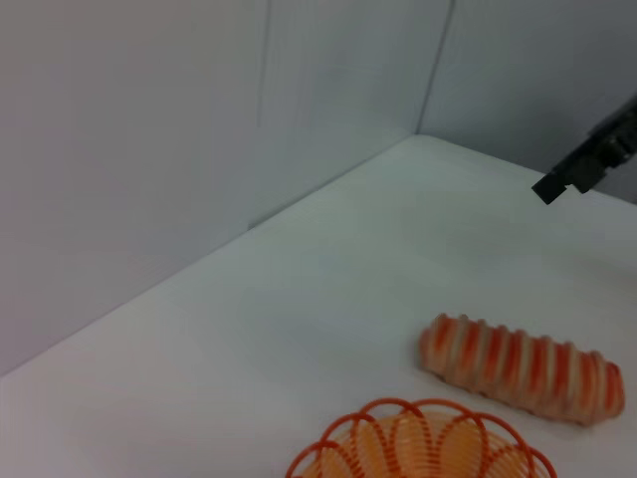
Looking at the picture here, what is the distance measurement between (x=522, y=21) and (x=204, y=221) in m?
0.480

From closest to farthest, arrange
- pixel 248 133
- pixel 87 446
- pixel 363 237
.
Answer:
pixel 87 446 < pixel 248 133 < pixel 363 237

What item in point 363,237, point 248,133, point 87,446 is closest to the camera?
point 87,446

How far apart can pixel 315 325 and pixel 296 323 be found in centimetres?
1.5

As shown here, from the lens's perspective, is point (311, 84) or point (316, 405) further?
point (311, 84)

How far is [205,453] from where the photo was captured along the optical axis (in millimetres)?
363

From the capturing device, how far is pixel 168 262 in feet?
1.602

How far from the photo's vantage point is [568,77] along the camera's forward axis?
2.416 feet

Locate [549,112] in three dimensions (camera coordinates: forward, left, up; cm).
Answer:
(76.3, -29.7, 16.2)

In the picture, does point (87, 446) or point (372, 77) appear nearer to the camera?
point (87, 446)

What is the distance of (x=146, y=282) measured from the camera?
1.562 ft

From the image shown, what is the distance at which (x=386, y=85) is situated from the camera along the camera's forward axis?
2.274ft

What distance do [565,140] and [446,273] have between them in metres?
0.329

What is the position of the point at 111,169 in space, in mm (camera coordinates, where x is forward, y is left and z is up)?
(395, 129, 47)

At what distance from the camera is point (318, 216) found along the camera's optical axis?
615 mm

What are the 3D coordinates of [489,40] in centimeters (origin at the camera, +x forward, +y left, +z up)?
(76.0, -22.0, 25.1)

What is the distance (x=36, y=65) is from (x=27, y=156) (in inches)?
2.00

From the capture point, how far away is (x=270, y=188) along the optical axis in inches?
22.56

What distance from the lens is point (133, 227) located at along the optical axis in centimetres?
43.6

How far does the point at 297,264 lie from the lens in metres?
0.539

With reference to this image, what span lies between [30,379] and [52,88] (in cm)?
18.7

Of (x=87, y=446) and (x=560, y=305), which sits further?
(x=560, y=305)

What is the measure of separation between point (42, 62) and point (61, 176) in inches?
2.76
